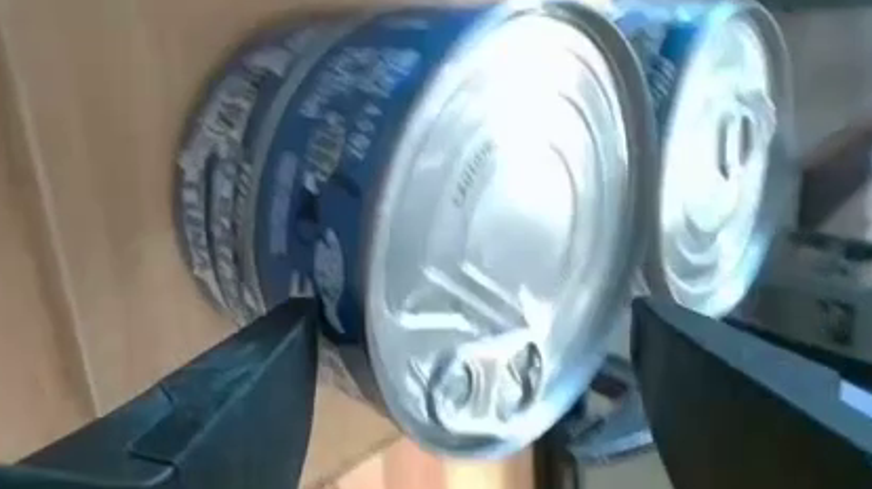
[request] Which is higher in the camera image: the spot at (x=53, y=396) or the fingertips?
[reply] The fingertips are higher in the camera image.
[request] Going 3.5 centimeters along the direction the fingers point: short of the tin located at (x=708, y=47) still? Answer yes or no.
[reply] Yes
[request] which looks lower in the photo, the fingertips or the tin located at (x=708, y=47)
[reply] In the photo, the fingertips appear lower than the tin located at (x=708, y=47).
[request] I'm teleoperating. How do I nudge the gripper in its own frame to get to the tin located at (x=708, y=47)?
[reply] Move the gripper 0.060 meters to the right, 0.034 meters up and 0.075 meters forward.
